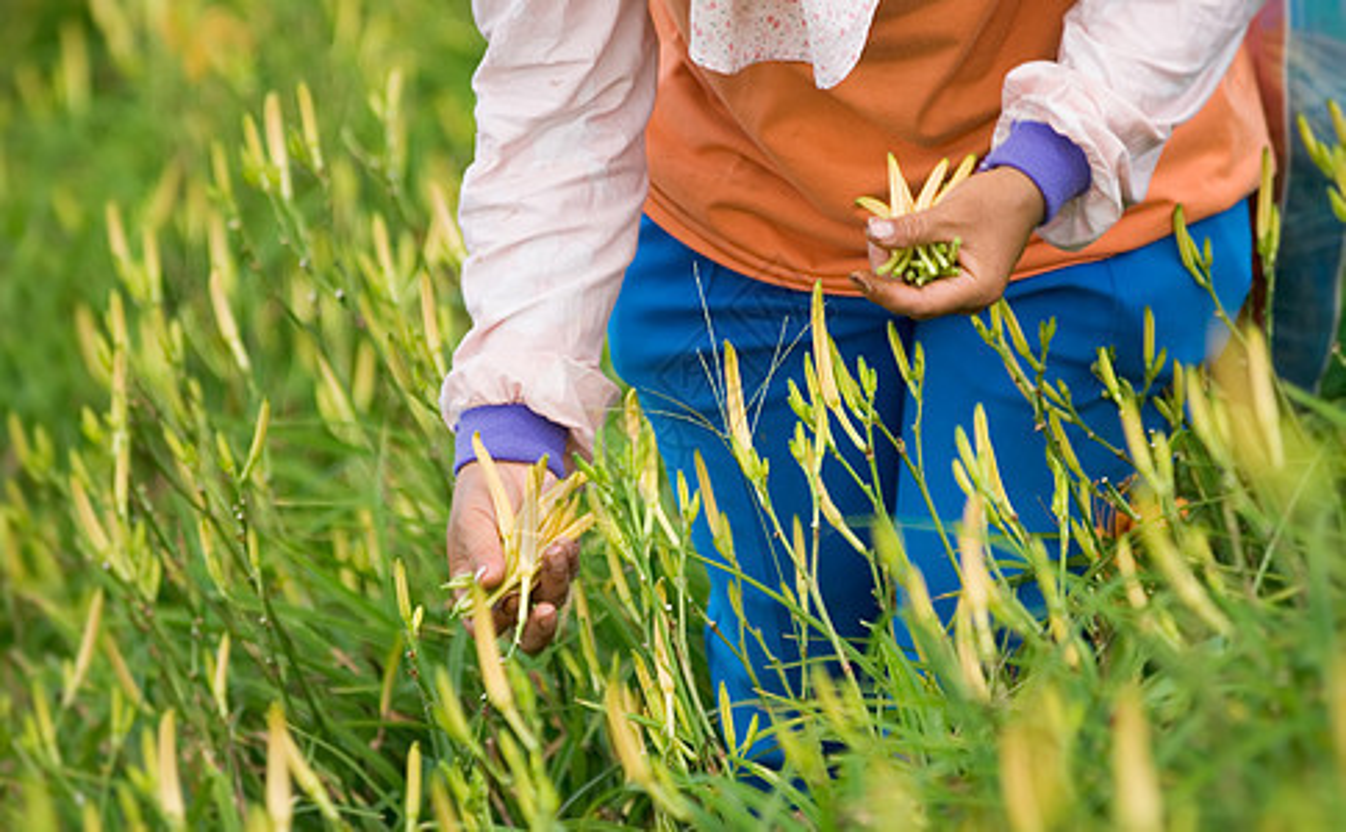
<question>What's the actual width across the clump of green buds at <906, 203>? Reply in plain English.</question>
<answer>The true width of the clump of green buds at <906, 203> is 0.07 m.</answer>
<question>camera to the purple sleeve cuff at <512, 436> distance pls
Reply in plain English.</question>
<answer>From where the picture was taken, the purple sleeve cuff at <512, 436> is about 1.93 m away.</answer>
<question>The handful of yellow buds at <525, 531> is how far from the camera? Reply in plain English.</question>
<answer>The depth of the handful of yellow buds at <525, 531> is 1.82 m.</answer>
